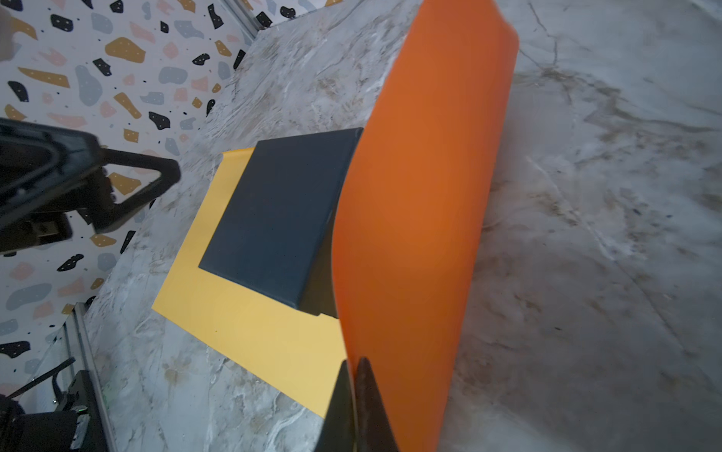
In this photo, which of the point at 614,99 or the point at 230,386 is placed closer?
the point at 614,99

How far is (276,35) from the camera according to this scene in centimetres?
57.0

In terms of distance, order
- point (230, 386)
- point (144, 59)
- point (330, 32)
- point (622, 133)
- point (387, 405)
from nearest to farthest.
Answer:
1. point (387, 405)
2. point (622, 133)
3. point (230, 386)
4. point (330, 32)
5. point (144, 59)

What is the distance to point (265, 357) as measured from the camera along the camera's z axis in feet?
0.812

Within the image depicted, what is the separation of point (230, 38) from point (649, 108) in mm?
798

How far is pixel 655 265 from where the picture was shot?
14.7cm

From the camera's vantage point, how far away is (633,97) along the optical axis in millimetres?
184

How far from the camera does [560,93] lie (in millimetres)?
211

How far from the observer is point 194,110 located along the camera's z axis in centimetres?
62.4

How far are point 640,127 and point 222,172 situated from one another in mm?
502

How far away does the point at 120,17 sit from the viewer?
0.497 m

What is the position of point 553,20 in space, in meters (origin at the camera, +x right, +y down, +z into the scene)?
(0.177, -0.176, 0.240)

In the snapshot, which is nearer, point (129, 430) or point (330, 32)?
point (129, 430)

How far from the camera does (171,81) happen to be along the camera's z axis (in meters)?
0.580

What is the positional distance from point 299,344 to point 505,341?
16.8 cm

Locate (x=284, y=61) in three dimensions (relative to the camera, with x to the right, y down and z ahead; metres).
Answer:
(-0.149, -0.298, 0.496)

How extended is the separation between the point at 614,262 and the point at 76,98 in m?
0.803
